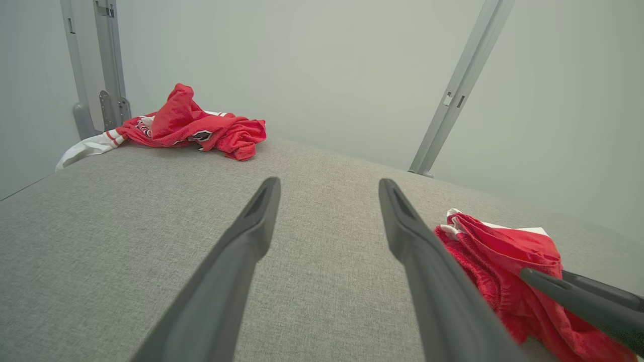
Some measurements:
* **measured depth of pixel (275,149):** 0.433 m.
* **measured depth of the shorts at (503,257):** 0.217 m.
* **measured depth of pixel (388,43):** 0.640 m.
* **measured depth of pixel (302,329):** 0.191 m.
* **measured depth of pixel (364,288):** 0.230 m.
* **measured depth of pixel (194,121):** 0.338 m.
